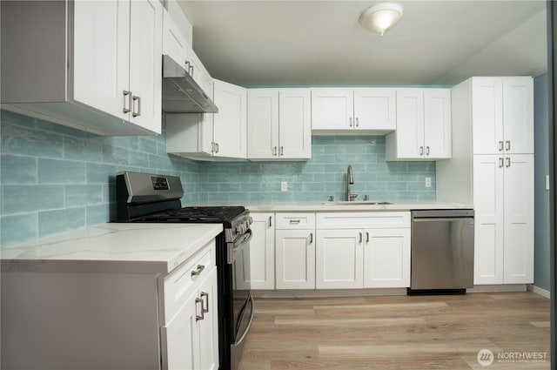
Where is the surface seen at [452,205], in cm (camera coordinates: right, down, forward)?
(171, 21, 271)

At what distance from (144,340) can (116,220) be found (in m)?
1.00

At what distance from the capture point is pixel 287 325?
85.6 inches

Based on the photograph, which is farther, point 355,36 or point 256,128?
point 256,128

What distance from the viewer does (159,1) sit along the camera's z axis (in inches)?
61.1

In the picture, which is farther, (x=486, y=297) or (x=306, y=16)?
(x=486, y=297)

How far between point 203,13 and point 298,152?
1558 mm

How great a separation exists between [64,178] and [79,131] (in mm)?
262

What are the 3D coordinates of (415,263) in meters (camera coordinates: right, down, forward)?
(1.35, 0.77, 2.70)

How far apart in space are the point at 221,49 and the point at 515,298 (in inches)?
145

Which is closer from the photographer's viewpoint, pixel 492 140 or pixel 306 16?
pixel 306 16

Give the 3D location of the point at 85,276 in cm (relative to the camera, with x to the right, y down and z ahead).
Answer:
(-60, 29, 86)

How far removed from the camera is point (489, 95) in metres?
2.75

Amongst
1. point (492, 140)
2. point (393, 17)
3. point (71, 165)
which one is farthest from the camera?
point (492, 140)

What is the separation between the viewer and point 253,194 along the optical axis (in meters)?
3.33

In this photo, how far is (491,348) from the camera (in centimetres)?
186

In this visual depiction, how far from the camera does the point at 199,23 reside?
6.93ft

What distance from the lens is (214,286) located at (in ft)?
4.66

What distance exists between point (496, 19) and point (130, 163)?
9.39 ft

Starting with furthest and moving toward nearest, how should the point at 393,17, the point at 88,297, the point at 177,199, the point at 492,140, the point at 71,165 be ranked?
the point at 492,140 → the point at 177,199 → the point at 393,17 → the point at 71,165 → the point at 88,297

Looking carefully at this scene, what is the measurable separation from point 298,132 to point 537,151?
8.11 ft

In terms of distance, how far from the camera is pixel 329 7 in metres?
1.91

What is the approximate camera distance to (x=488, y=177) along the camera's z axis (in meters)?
2.73
